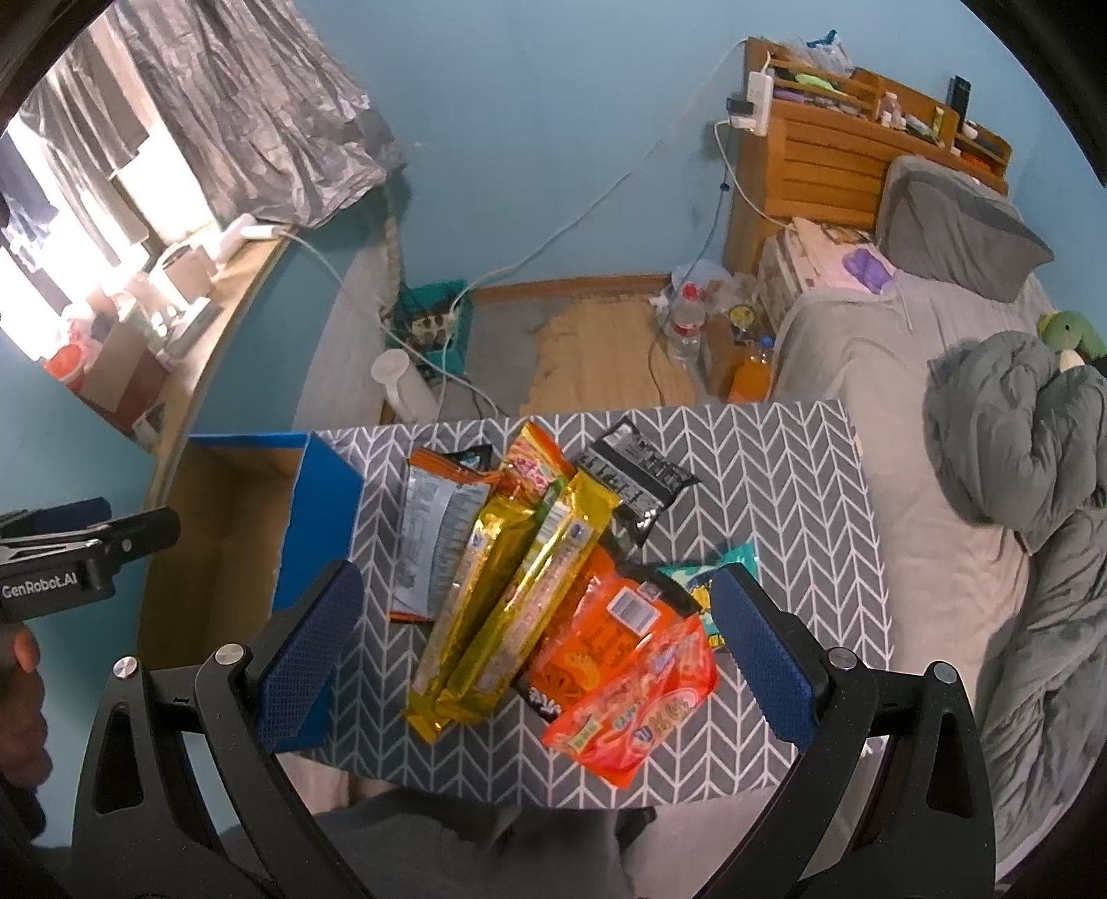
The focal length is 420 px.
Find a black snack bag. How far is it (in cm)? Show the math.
Pixel: (620, 457)
Edge pixels: (590, 444), (664, 510)
Apparent size = sqrt((664 - 590)^2 + (510 - 444)^2) = 99 px
Actual size: about 8.6 cm
Distance from the camera = focal length * actual size / apparent size = 420 * 8.6 / 99 = 36.5 cm
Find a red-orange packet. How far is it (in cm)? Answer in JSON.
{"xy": [616, 725], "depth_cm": 23.7}
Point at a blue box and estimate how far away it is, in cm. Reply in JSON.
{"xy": [267, 507], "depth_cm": 42.4}
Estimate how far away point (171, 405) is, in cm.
51.1
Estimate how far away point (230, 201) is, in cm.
71.8
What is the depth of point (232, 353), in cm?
64.7
